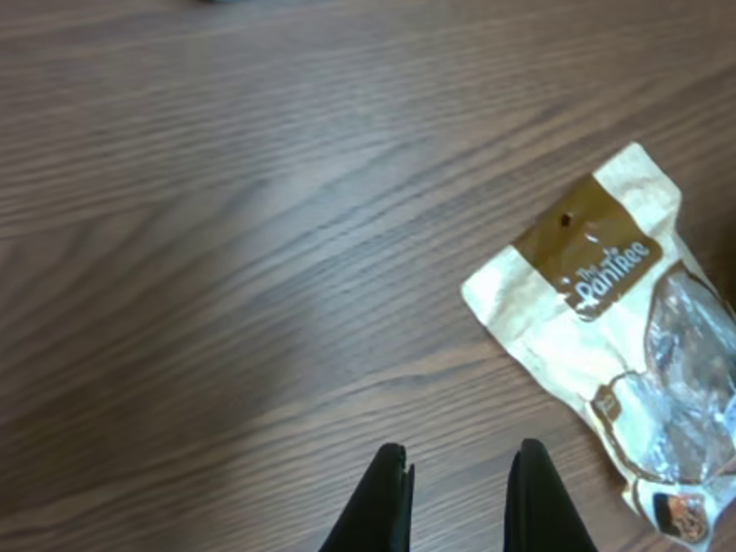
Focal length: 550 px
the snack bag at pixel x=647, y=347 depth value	32.6 cm
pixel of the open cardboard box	not in this picture
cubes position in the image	can't see any cubes
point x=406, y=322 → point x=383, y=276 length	2.9 cm
